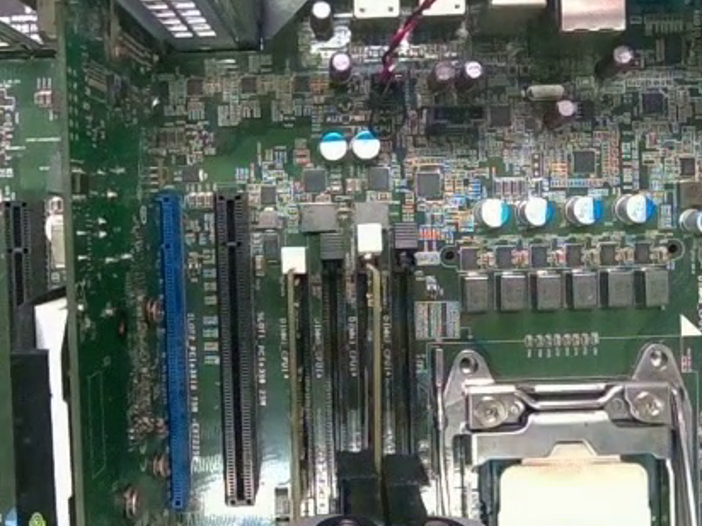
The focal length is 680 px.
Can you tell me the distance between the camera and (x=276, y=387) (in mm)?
202

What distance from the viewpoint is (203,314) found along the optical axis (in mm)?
201

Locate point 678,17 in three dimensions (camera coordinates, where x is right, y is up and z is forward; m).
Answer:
(0.097, 0.072, 0.196)

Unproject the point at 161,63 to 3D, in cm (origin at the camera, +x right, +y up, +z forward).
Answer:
(-5.5, 5.8, 19.3)

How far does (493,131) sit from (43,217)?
0.135 meters

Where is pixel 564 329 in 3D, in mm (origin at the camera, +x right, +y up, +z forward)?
(63, -19, 202)

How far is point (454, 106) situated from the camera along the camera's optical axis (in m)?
0.195

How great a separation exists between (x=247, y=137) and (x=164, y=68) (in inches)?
1.26

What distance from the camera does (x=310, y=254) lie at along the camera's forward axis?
19.7cm

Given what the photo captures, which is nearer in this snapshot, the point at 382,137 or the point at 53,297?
the point at 53,297

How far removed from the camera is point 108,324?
0.146 meters

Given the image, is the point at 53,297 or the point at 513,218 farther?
the point at 513,218

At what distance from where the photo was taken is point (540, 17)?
0.582 ft

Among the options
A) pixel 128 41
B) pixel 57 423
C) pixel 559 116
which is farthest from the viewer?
pixel 559 116

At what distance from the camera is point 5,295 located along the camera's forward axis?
7.86 inches

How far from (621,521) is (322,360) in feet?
0.319

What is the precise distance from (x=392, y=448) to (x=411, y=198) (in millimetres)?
73

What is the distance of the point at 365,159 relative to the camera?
0.198 meters

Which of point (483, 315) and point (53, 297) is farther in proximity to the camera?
point (483, 315)

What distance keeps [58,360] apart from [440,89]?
0.408 ft

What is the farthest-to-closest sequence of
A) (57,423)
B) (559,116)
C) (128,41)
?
(559,116) > (128,41) > (57,423)

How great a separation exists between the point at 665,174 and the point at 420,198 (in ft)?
0.239

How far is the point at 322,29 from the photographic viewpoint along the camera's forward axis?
19.0 centimetres
